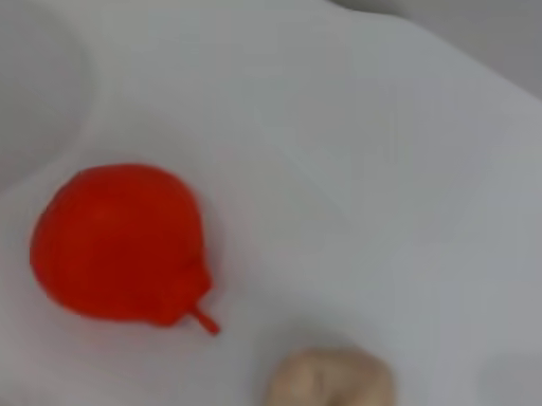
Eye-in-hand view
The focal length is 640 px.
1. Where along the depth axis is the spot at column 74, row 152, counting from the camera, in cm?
39.6 centimetres.
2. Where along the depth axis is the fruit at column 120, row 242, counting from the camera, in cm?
32.7 centimetres.
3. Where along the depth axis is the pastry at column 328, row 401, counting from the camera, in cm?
31.4 centimetres.
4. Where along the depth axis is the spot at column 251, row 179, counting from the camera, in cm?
39.5 centimetres.
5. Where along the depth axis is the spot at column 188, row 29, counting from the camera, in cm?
43.1 centimetres.
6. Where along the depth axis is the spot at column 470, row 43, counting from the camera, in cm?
42.2 centimetres.
